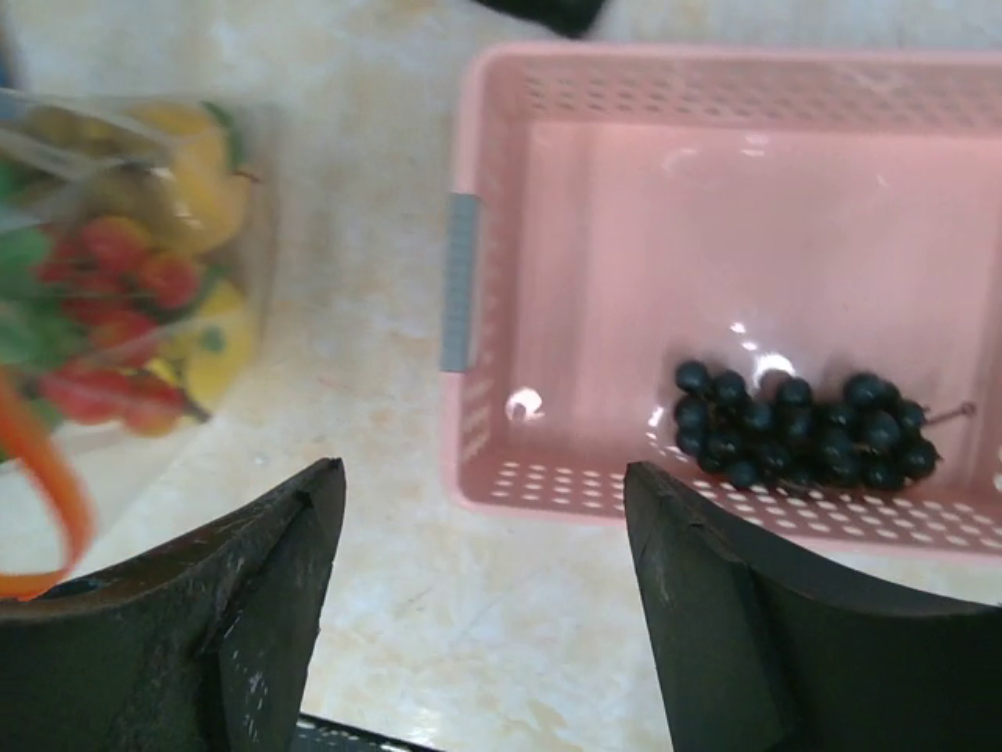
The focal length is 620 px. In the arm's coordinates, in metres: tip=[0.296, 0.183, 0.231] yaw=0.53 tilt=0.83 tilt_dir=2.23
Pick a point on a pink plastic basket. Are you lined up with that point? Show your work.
Pink plastic basket: pixel (666, 204)
Going straight down, the gripper lands at: (540, 396)
Gap right in the picture ≈ 0.069 m
Gap up in the picture ≈ 0.108 m
Picture right, in the arm's axes = (cos(yaw), sin(yaw)) = (cos(0.53), sin(0.53)) = (0.863, 0.506)
Picture up, in the arm's axes = (-sin(yaw), cos(yaw)) = (-0.506, 0.863)
Move = gap right × picture right + gap up × picture up = 0.069 × (0.863, 0.506) + 0.108 × (-0.506, 0.863) = (0.005, 0.128) m
Target = tip + move = (0.296, 0.183) + (0.005, 0.128) = (0.301, 0.311) m
Length of the move = √(0.005² + 0.128²) = 0.128 m
Lined up (within 0.02 m)? 0.128 ≥ 0.02, so no
